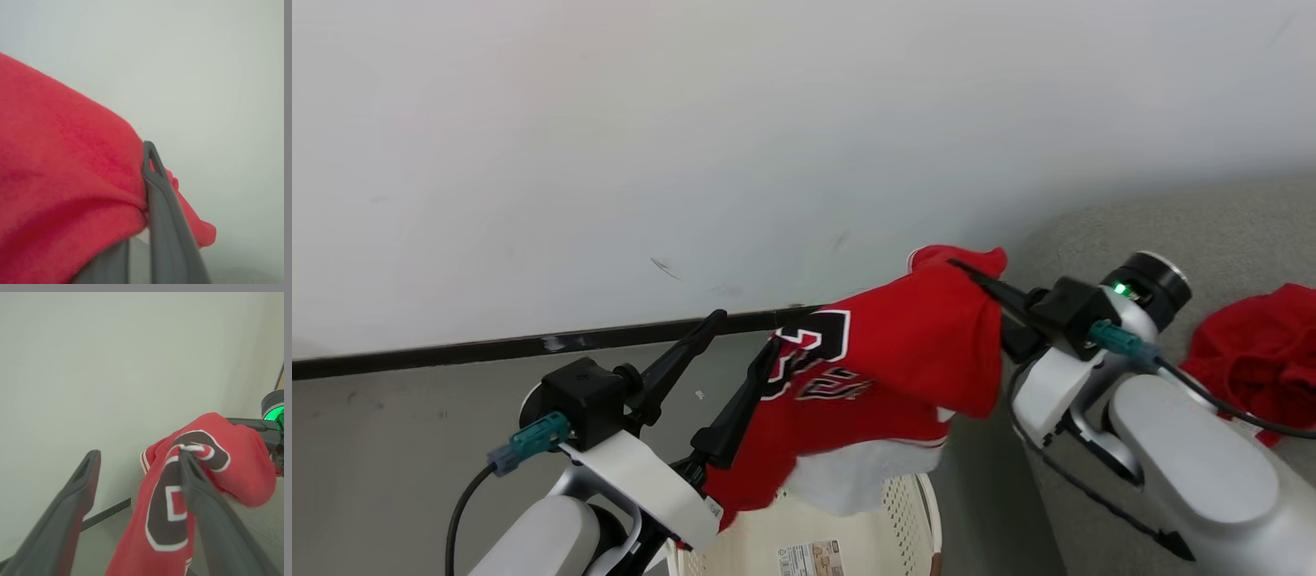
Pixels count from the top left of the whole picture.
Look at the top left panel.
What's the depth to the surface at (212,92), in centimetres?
It's 45.1 centimetres away.
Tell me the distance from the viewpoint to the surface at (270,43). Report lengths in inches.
That's 14.5 inches.
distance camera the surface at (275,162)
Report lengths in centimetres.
Around 41.1 centimetres.
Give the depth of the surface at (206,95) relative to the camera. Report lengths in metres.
0.458 metres, roughly.
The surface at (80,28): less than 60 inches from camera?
Yes.
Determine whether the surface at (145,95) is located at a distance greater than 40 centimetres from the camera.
Yes.
